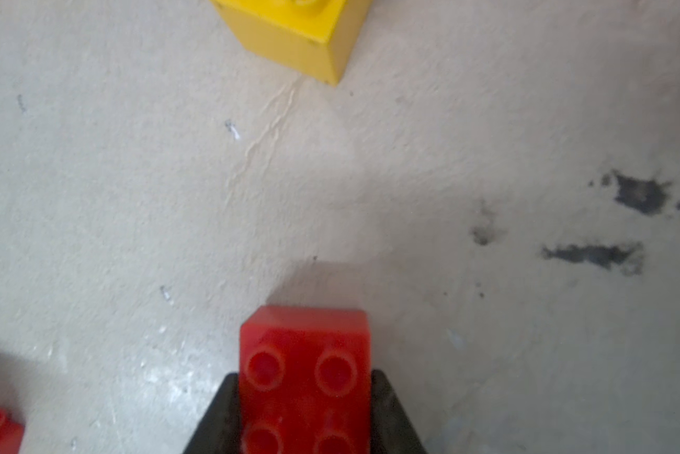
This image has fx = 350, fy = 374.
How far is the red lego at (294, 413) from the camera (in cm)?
7.9
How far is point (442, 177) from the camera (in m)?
0.099
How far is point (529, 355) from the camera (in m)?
0.094
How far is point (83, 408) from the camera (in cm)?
11.7
